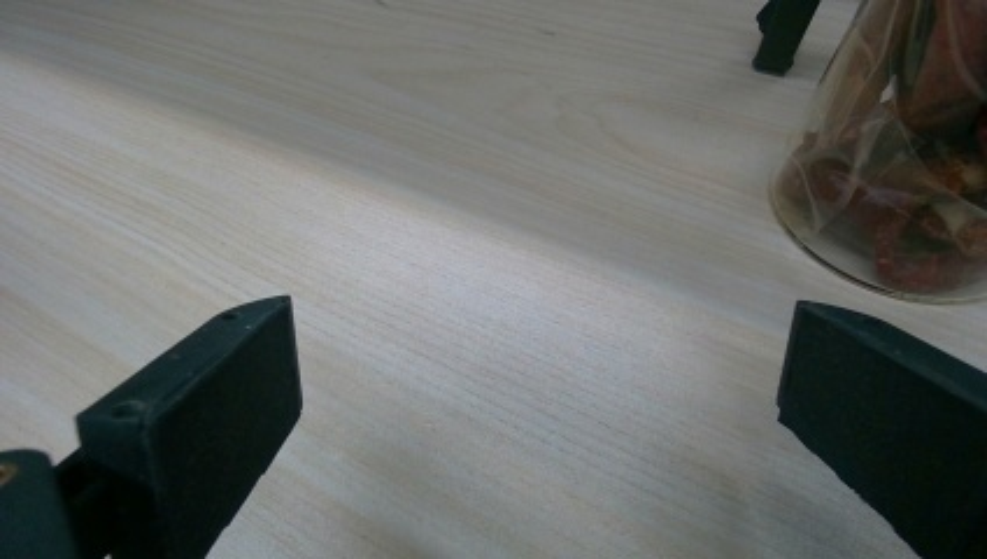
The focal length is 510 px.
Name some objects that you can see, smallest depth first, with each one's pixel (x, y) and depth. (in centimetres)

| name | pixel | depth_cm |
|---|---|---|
| black plastic part | [182, 443] | 6.2 |
| black plastic part | [897, 418] | 7.9 |
| clear glass jar | [885, 180] | 11.6 |

